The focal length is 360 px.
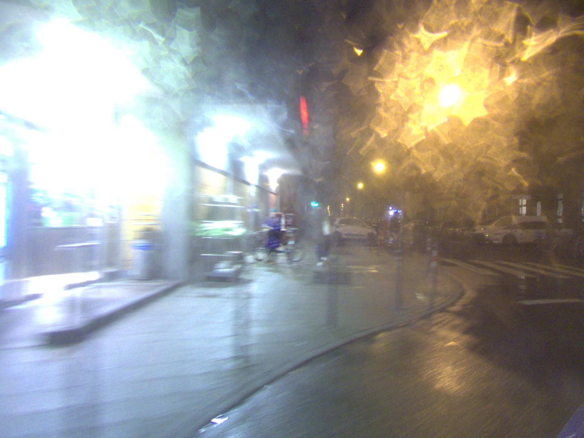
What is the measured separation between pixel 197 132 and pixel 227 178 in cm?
253

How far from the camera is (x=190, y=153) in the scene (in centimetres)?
719

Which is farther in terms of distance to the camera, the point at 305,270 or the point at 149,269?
the point at 305,270

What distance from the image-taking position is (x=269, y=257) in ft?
35.3

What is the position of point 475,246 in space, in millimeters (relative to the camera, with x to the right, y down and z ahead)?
(11041, 1563, 21524)

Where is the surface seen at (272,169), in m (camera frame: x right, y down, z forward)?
(-0.93, -2.21, 17.04)

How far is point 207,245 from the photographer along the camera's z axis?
8258 millimetres

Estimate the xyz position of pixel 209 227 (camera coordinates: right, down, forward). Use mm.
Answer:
(-1686, 171, 7585)

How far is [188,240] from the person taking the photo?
711 centimetres

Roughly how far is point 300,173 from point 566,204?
20.5 metres

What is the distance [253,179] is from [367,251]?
220 inches

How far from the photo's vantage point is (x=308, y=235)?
10041mm

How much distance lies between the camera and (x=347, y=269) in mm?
9565

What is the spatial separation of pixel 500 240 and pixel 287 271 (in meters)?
17.1

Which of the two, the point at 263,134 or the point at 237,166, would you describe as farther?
the point at 237,166

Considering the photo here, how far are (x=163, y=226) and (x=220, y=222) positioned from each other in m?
1.25

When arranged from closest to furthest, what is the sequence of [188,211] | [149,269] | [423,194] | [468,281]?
[149,269] → [188,211] → [468,281] → [423,194]

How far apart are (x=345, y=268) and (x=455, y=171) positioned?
45837 millimetres

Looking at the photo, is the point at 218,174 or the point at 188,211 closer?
the point at 188,211

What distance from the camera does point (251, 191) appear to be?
12853 mm

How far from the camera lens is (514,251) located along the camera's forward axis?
1836 centimetres

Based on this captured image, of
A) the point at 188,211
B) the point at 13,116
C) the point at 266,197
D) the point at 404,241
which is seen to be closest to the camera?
the point at 13,116

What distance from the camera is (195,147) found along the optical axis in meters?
7.33
